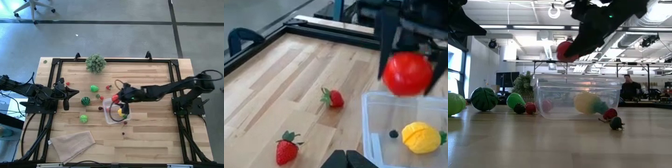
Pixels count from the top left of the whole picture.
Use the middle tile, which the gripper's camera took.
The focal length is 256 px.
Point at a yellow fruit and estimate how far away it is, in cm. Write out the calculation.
Pixel: (423, 137)
Edges: (402, 129), (439, 147)
Size in pixels = √((439 - 402)² + (147 - 129)²) = 41 px
Actual size ≈ 6.1 cm
Depth = focal length · actual size / size in pixels = 256 · 6.1 / 41 = 38.1 cm
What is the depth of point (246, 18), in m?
3.471
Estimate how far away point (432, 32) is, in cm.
29.8
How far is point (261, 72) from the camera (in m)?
0.579
